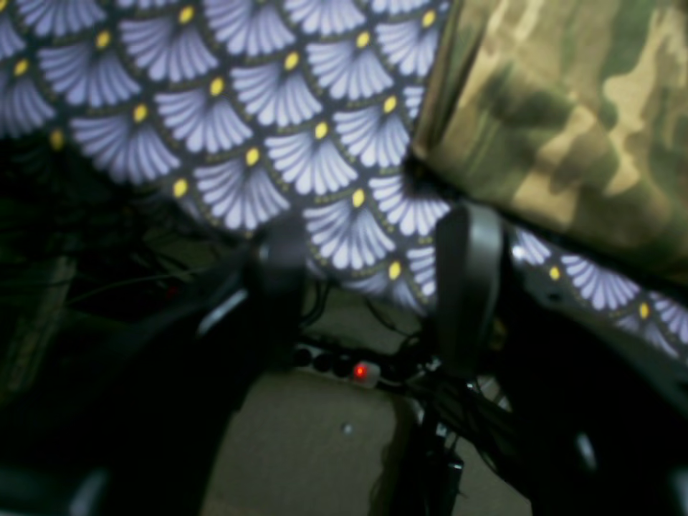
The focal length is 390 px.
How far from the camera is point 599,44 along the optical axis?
0.496ft

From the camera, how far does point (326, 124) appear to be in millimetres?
145

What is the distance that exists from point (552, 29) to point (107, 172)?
0.569ft

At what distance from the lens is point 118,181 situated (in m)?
0.136

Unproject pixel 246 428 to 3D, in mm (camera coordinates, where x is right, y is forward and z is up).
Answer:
(-212, 868, -375)

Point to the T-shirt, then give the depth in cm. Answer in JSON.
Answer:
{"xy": [625, 129], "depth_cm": 14.7}

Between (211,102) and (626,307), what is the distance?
173 mm

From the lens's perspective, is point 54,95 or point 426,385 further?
point 426,385

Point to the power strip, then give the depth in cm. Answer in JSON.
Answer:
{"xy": [360, 371], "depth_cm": 79.8}

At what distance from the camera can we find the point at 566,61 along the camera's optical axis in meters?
0.148

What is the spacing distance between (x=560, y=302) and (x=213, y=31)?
0.476ft

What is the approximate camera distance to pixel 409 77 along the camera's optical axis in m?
0.149

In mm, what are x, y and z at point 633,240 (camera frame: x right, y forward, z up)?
(108, 136, 7)

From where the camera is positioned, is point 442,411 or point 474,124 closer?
point 474,124

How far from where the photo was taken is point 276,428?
87.1cm

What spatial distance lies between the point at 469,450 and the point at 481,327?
2.990ft

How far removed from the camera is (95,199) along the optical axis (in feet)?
0.470

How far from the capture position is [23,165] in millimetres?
139
